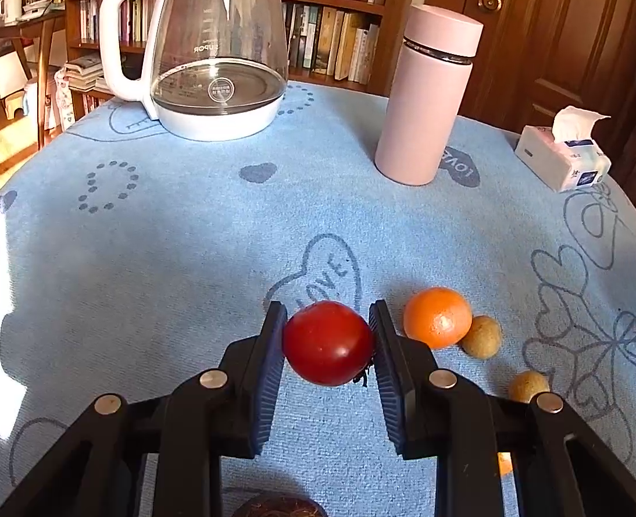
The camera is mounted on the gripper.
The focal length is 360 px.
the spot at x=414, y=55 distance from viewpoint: 25 centimeters.
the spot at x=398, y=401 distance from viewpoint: 7 centimeters.
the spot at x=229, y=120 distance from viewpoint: 32 centimeters.
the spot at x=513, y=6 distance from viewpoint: 77 centimeters.
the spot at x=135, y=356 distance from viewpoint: 17 centimeters.
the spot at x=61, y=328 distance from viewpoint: 17 centimeters.
